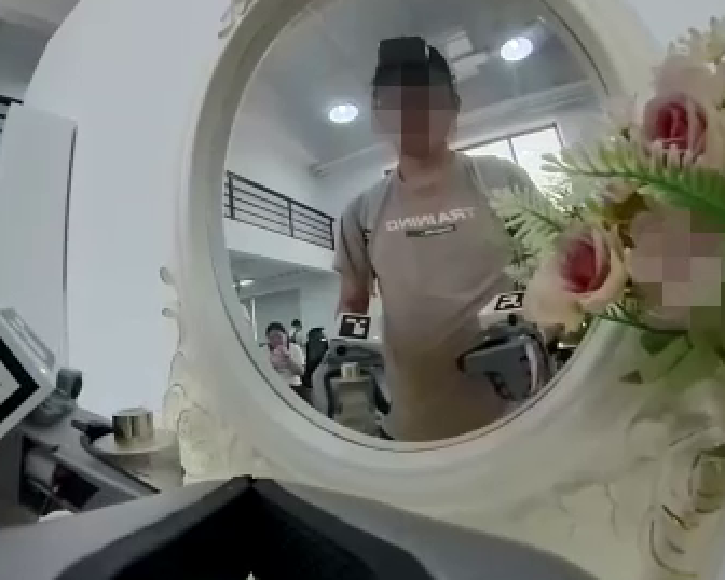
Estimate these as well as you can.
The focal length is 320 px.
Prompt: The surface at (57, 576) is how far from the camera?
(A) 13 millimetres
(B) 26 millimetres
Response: (B)

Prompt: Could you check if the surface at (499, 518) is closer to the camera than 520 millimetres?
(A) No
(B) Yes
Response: (B)

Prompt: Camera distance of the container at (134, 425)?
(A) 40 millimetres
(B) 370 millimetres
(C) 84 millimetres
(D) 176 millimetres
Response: (D)

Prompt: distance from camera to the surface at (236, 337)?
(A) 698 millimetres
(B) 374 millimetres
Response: (B)

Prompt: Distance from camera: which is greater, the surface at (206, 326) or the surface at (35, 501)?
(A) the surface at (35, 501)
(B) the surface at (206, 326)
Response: (B)

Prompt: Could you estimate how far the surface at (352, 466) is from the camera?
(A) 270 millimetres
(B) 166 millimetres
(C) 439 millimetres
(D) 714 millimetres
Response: (A)

